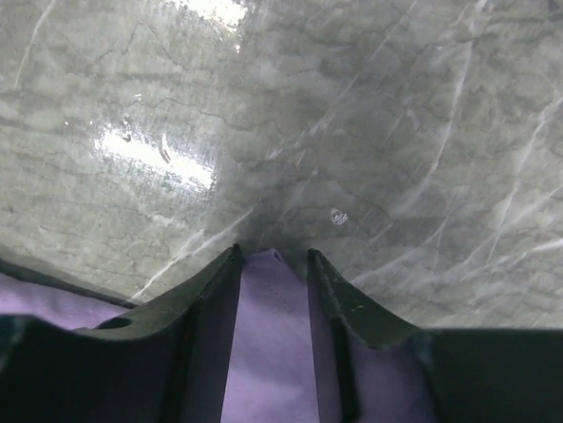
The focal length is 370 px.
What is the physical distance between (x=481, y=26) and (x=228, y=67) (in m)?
0.084

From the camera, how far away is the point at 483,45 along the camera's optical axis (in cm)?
12.0

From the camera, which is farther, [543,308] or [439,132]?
[543,308]

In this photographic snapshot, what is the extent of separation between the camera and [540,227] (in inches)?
5.79

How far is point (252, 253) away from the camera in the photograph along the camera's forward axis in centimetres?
15.3

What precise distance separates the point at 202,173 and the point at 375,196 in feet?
0.217

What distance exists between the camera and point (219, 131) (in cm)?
13.3

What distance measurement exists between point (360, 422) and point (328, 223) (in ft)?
0.304

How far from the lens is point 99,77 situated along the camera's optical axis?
0.126 metres

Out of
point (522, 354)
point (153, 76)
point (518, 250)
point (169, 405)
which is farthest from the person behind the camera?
point (518, 250)

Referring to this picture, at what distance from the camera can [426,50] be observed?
12.1 cm

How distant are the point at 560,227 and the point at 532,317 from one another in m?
0.045

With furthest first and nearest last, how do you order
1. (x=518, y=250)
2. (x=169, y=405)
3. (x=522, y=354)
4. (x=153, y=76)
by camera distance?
1. (x=518, y=250)
2. (x=153, y=76)
3. (x=169, y=405)
4. (x=522, y=354)

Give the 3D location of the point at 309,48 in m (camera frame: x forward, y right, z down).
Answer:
(0.121, 0.009, -0.054)

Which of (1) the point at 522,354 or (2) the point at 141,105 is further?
(2) the point at 141,105

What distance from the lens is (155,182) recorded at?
14.1cm

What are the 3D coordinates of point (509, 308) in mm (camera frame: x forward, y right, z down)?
(164, 103, 44)

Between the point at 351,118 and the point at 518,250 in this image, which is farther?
the point at 518,250

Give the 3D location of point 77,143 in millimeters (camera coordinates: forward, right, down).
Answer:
(135, -74, -25)

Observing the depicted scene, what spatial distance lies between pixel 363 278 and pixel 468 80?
8.5 centimetres

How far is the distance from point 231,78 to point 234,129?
0.017m

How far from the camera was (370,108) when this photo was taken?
129mm

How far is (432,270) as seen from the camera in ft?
0.511
